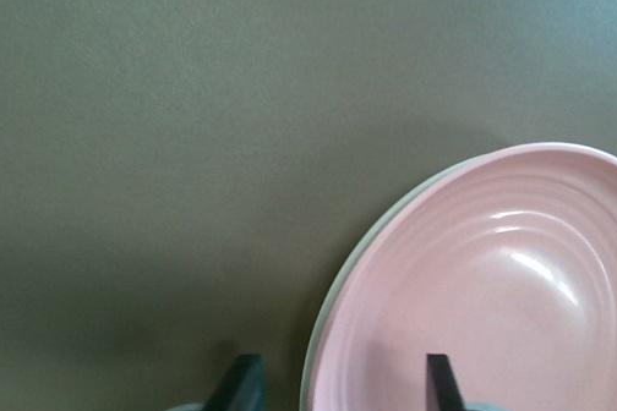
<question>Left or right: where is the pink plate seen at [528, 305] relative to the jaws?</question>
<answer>Right</answer>
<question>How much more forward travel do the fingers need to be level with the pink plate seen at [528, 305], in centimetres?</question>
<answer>3.3 centimetres</answer>
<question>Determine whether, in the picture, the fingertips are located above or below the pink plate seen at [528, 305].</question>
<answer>Below</answer>
